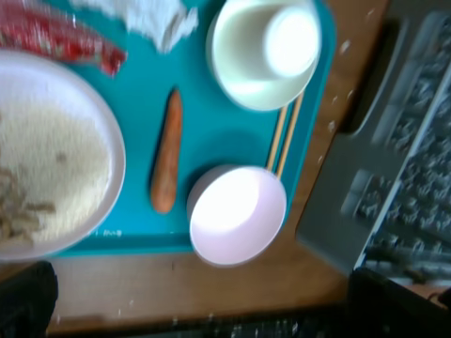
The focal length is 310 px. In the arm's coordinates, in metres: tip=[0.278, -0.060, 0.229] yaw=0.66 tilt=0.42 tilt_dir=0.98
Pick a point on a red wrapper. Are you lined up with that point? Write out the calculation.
Red wrapper: at (23, 24)
Spot straight below the gripper: (110, 133)
Gap right in the picture ~ -0.060 m
Gap up in the picture ~ 0.092 m
Picture right, in the arm's axes = (cos(yaw), sin(yaw)) = (cos(0.66), sin(0.66)) = (0.790, 0.613)
Picture up, in the arm's axes = (-sin(yaw), cos(yaw)) = (-0.613, 0.790)
Move = gap right * picture right + gap up * picture up = -0.060 * (0.790, 0.613) + 0.092 * (-0.613, 0.790) = (-0.104, 0.036) m
Target = tip + move = (0.278, -0.060) + (-0.104, 0.036) = (0.174, -0.024) m
Distance to move = sqrt((-0.104)**2 + 0.036**2) = 0.110 m
Lined up (within 0.02 m)? 0.110 >= 0.02, so no
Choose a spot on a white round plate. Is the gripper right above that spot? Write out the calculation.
White round plate: at (259, 94)
Spot straight below the gripper: (110, 133)
Gap right in the picture ~ 0.140 m
Gap up in the picture ~ 0.037 m
Picture right, in the arm's axes = (cos(yaw), sin(yaw)) = (cos(0.66), sin(0.66)) = (0.790, 0.613)
Picture up, in the arm's axes = (-sin(yaw), cos(yaw)) = (-0.613, 0.790)
Move = gap right * picture right + gap up * picture up = 0.140 * (0.790, 0.613) + 0.037 * (-0.613, 0.790) = (0.088, 0.115) m
Target = tip + move = (0.278, -0.060) + (0.088, 0.115) = (0.366, 0.055) m
Distance to move = sqrt(0.088**2 + 0.115**2) = 0.145 m
Lined up (within 0.02 m)? 0.145 >= 0.02, so no
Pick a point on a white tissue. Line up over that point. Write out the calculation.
White tissue: at (159, 18)
Spot straight below the gripper: (110, 133)
Gap right in the picture ~ 0.048 m
Gap up in the picture ~ 0.103 m
Picture right, in the arm's axes = (cos(yaw), sin(yaw)) = (cos(0.66), sin(0.66)) = (0.790, 0.613)
Picture up, in the arm's axes = (-sin(yaw), cos(yaw)) = (-0.613, 0.790)
Move = gap right * picture right + gap up * picture up = 0.048 * (0.790, 0.613) + 0.103 * (-0.613, 0.790) = (-0.025, 0.111) m
Target = tip + move = (0.278, -0.060) + (-0.025, 0.111) = (0.253, 0.051) m
Distance to move = sqrt((-0.025)**2 + 0.111**2) = 0.114 m
Already lined up (within 0.02 m)? 0.114 >= 0.02, so no
